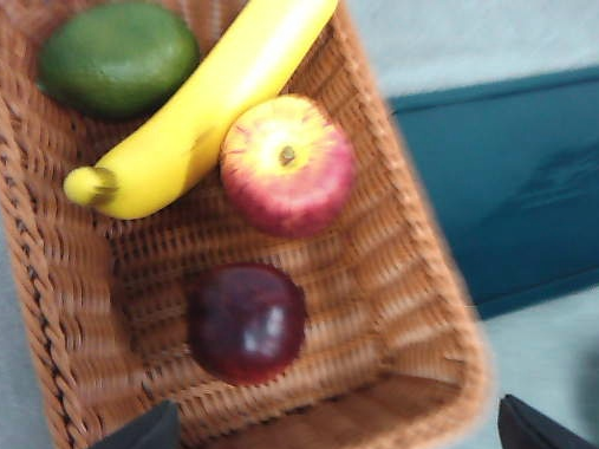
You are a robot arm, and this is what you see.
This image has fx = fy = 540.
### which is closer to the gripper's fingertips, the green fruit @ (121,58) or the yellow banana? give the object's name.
The yellow banana

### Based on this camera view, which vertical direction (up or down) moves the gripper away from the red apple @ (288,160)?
Down

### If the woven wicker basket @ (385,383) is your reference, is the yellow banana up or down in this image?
Up

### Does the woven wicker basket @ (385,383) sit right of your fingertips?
Yes

